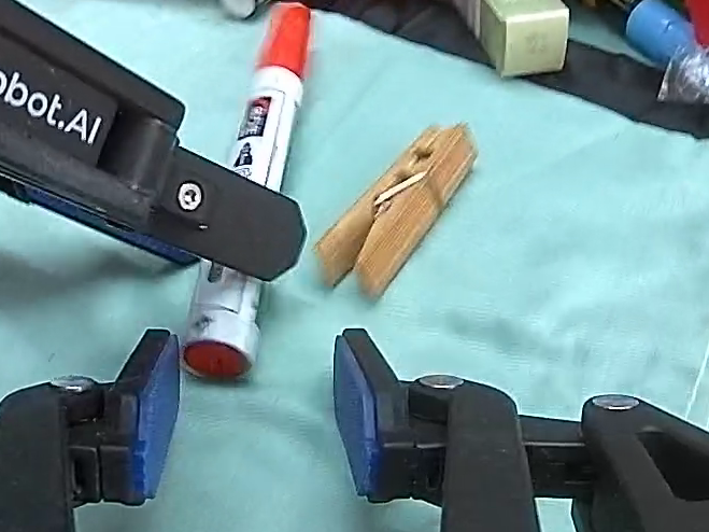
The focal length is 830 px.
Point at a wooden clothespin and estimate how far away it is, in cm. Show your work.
Position in the image: (397, 207)
Opposite edges: (372, 185), (430, 229)
Size in pixels = √((430 − 372)² + (229 − 185)²) = 73 px
Physical size ≈ 1.8 cm
Depth = focal length × physical size / size in pixels = 830 × 1.8 / 73 = 20.5 cm
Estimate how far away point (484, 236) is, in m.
0.20
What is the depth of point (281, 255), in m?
0.15
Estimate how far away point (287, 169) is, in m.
0.22
